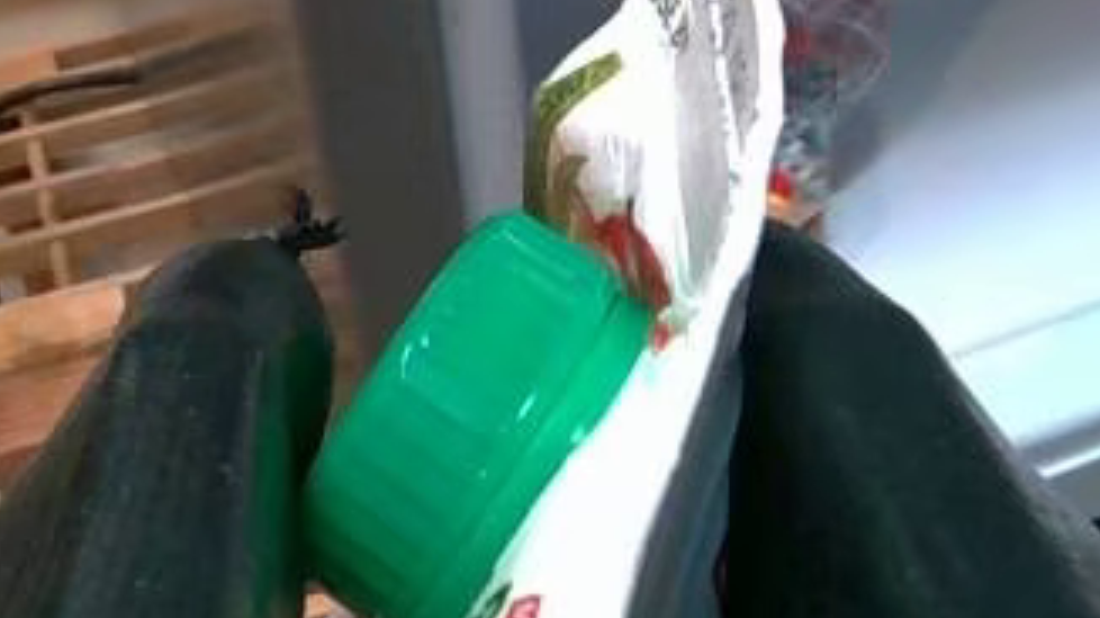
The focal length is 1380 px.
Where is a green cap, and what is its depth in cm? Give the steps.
Location: (504, 369)
Opposite edges: (345, 598), (584, 251)
Span in pixels = √((584 − 345)² + (598 − 251)²) = 421 px
Actual span ≈ 2.5 cm
Distance from the camera = focal length × actual span / span in pixels = 1380 × 2.5 / 421 = 8.2 cm
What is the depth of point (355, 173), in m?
0.217
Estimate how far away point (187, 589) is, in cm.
6.1
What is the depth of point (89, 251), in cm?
49.6
